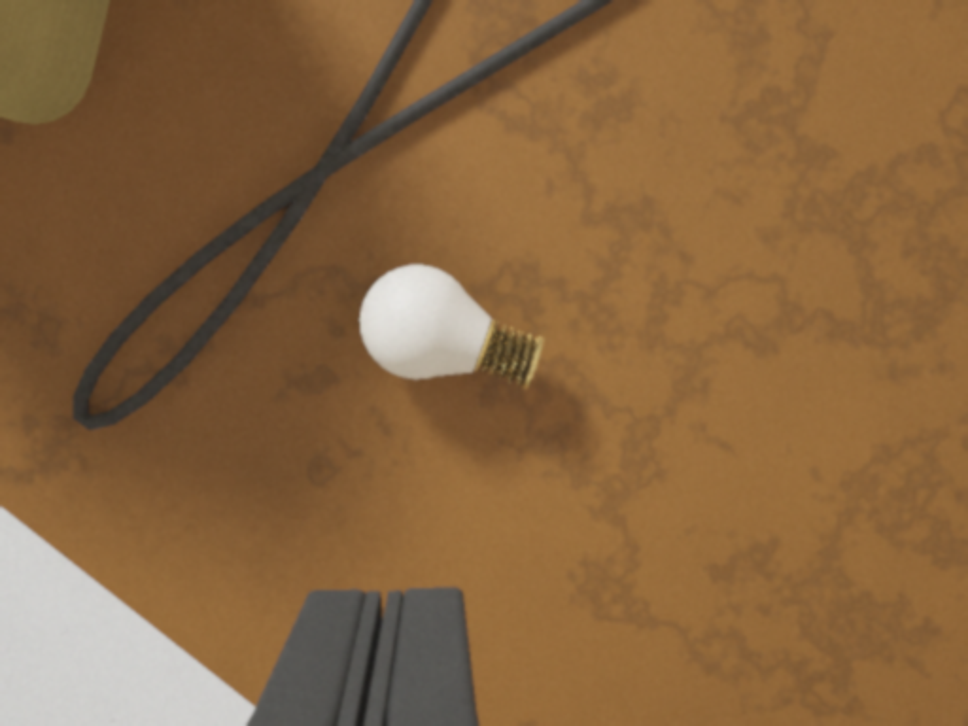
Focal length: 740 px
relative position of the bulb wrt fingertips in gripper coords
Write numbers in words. zero centimetres to the right, then two centimetres up, then seven centimetres forward
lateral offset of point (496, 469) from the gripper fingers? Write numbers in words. two centimetres to the right
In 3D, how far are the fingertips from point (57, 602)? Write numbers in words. fifteen centimetres
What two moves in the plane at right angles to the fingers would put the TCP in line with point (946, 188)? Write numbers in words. thirteen centimetres to the right, then five centimetres up
